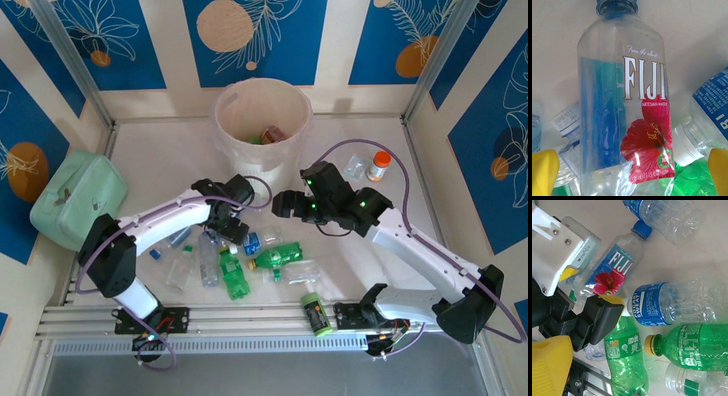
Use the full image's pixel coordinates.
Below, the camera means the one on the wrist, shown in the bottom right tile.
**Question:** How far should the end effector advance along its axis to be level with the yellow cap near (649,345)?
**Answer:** 145 mm.

